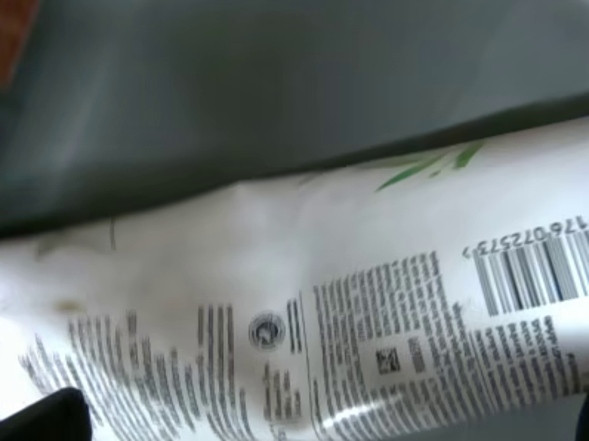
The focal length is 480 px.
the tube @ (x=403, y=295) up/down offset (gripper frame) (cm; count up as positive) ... 2.0
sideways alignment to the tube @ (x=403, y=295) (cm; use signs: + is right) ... 1.7
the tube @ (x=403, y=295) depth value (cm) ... 9.7
